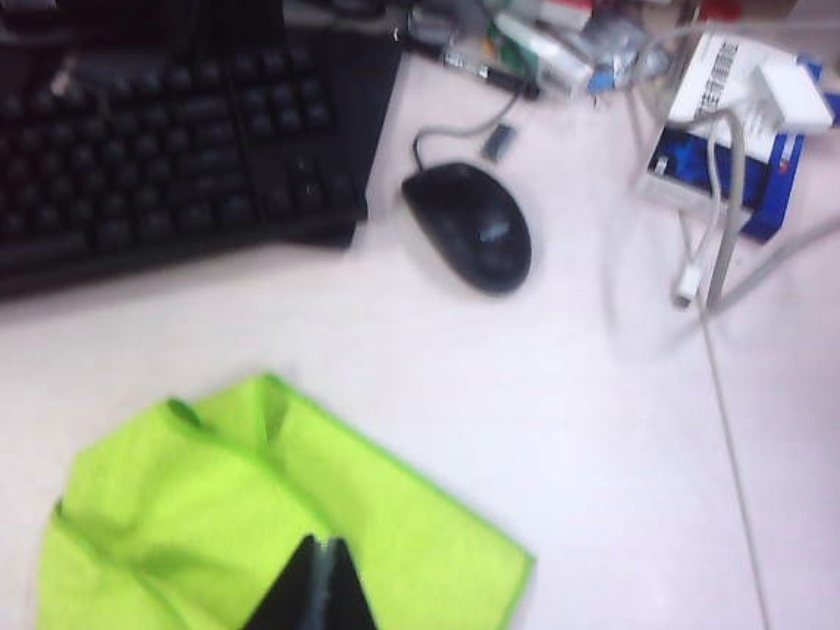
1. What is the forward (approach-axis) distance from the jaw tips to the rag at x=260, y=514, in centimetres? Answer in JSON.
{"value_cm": 16.7}
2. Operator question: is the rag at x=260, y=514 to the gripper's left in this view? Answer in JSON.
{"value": true}
